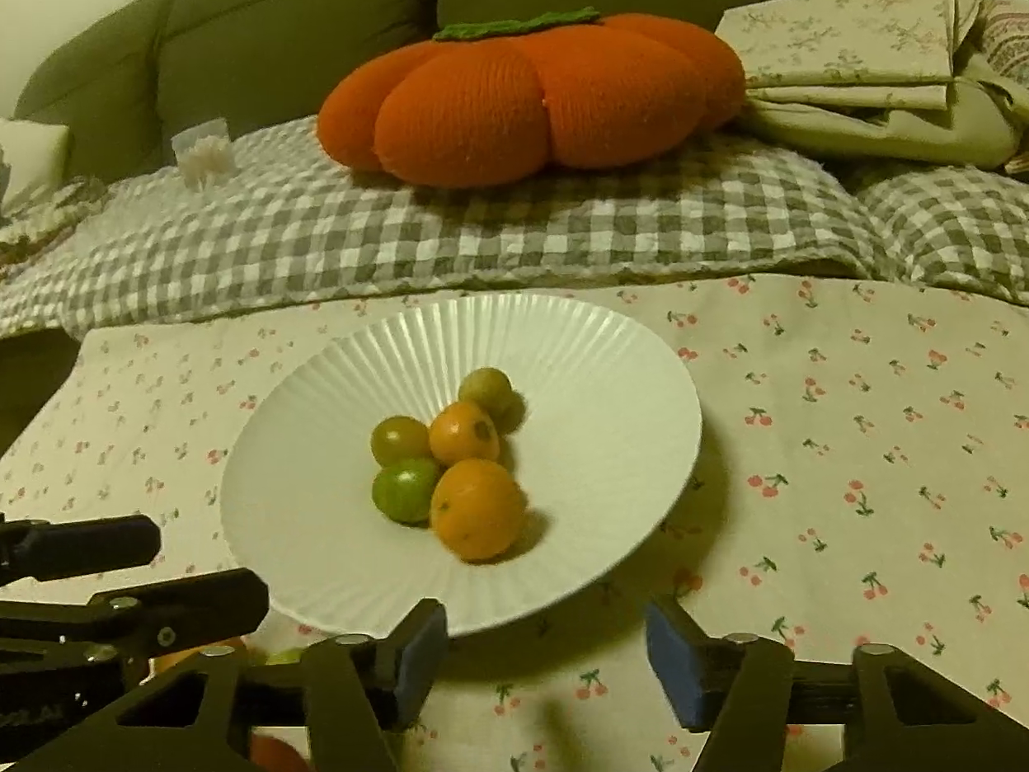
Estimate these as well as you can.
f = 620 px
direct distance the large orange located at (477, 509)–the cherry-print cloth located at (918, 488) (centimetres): 19.7
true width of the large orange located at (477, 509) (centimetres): 3.5
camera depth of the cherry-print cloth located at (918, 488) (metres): 0.245
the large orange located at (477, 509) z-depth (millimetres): 215
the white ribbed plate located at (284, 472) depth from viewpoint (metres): 0.267
